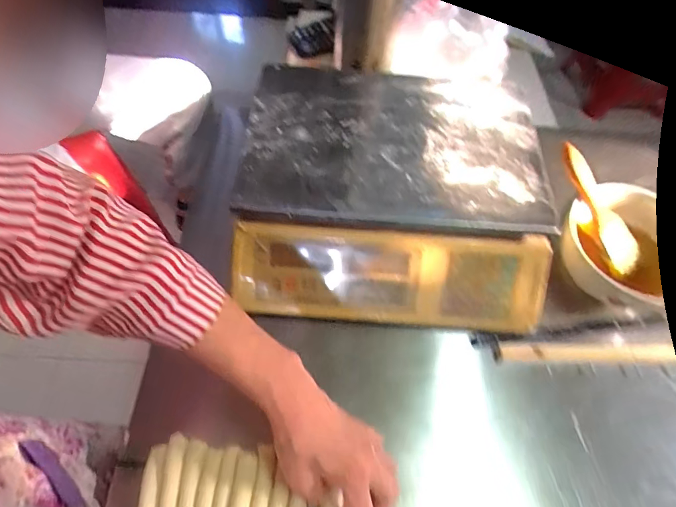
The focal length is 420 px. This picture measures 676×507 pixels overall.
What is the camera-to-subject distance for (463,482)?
0.42m

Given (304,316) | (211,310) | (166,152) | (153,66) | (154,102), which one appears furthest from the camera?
(166,152)

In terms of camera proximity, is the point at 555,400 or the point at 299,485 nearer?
the point at 299,485

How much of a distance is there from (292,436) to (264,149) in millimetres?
291

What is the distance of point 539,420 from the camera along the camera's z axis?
0.44 metres

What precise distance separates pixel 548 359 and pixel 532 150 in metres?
0.23

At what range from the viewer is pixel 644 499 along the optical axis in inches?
15.97

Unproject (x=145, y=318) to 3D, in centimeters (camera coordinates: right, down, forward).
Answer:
(-13.8, 4.6, 30.2)

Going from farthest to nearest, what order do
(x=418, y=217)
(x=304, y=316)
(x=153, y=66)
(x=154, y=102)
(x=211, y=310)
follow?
(x=154, y=102) > (x=153, y=66) > (x=304, y=316) > (x=418, y=217) > (x=211, y=310)

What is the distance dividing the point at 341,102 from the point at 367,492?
0.41m

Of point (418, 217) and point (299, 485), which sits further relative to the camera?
point (418, 217)

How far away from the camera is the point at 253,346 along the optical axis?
335 millimetres

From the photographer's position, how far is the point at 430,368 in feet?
1.48

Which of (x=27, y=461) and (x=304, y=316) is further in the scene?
(x=304, y=316)

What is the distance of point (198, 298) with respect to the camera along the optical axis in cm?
31.6

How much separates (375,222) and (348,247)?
0.134ft

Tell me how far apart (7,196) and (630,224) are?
24.13 inches

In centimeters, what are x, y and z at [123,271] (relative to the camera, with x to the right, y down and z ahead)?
(-14.8, 1.3, 29.1)

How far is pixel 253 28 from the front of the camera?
2.27 m

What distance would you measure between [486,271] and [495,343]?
90 mm

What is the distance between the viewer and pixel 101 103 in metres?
1.08

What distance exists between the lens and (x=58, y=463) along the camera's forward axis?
1.210ft

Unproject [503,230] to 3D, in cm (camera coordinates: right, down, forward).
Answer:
(17.0, -2.4, 43.2)
